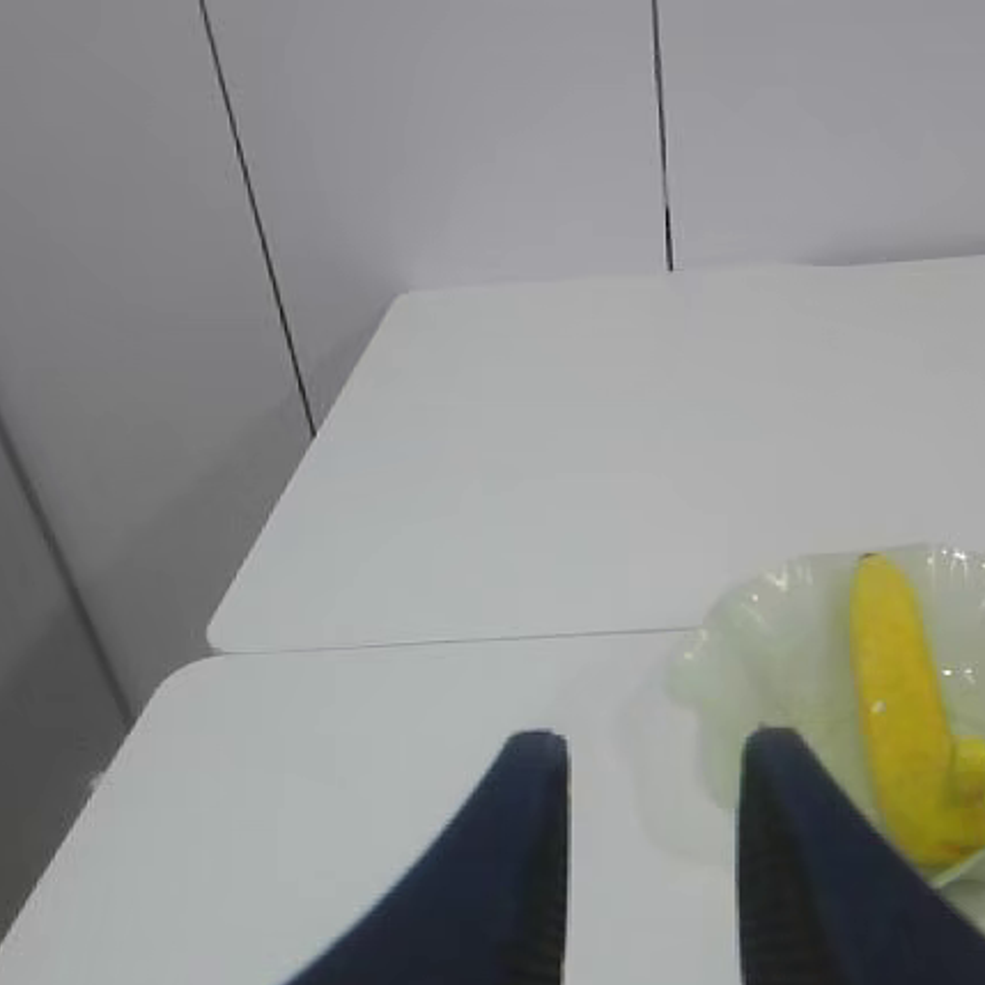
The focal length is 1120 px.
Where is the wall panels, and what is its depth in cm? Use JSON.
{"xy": [469, 159], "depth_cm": 108.8}
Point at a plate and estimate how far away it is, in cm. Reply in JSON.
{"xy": [756, 655], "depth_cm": 55.3}
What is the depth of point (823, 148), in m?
1.076
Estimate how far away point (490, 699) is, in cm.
59.2
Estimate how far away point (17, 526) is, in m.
1.271
